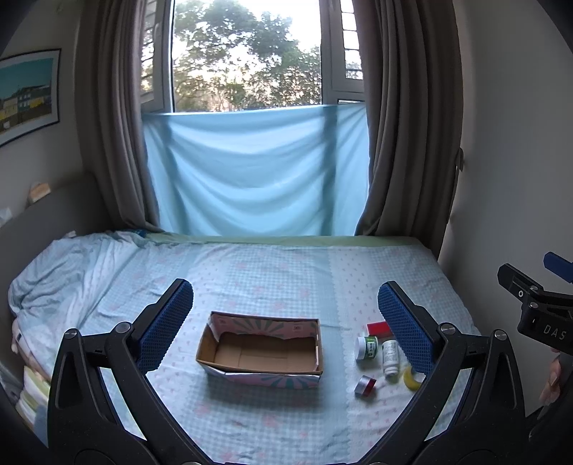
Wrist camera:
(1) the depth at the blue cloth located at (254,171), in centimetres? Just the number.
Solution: 119.8
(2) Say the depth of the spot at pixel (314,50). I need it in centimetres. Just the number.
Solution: 96.2
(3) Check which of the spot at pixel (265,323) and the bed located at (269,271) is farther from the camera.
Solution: bed located at (269,271)
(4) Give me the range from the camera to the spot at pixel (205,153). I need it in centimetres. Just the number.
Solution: 116.6
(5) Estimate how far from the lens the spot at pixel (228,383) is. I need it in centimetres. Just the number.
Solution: 48.9
